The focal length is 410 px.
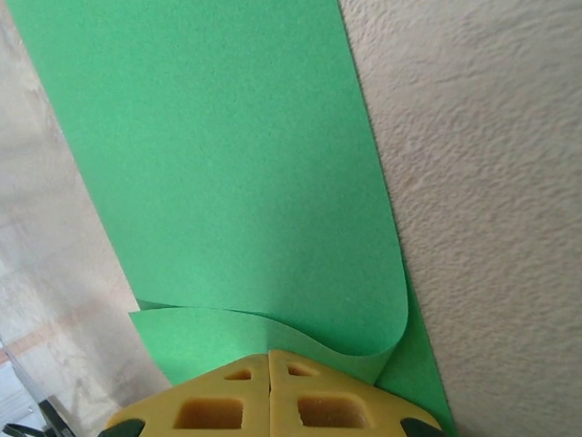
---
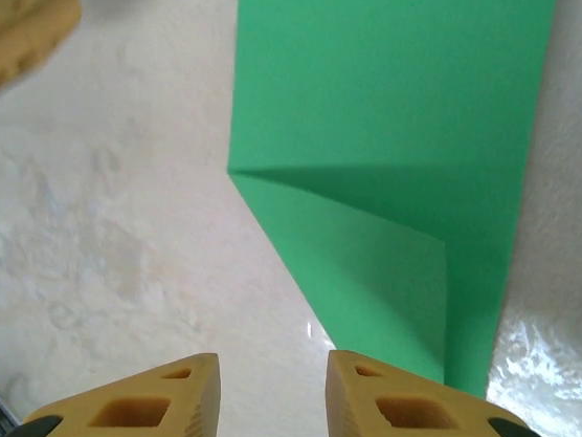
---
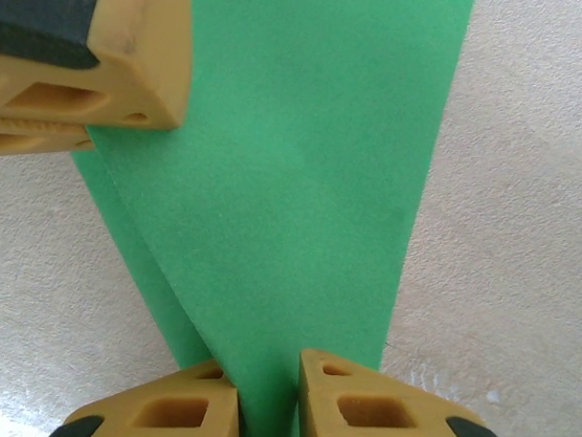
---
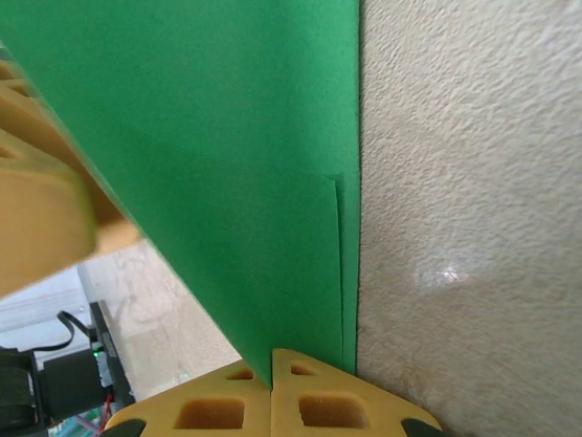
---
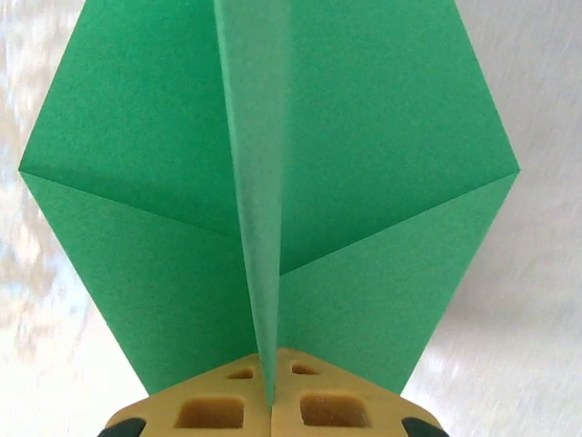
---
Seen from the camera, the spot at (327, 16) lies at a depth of 8.0 cm.
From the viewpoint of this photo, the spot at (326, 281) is 8.4 cm away.
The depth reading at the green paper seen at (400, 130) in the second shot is 12.5 cm.
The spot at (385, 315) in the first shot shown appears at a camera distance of 6.7 cm.
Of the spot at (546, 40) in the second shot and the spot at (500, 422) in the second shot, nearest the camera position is the spot at (500, 422) in the second shot.
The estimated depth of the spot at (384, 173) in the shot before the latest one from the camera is 6.7 cm.
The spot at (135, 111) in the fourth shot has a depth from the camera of 6.5 cm.
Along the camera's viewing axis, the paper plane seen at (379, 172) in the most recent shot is 8.3 cm out.
